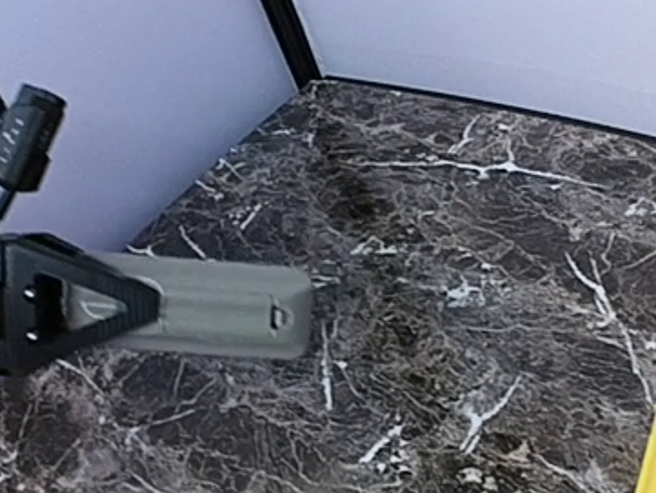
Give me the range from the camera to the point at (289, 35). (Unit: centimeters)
84.8
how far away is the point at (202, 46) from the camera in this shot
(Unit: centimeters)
77.2
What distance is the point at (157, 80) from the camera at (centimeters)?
73.9
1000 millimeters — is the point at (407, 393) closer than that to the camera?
Yes.
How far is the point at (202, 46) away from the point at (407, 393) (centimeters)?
53.8
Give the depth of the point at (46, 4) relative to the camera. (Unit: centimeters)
60.6
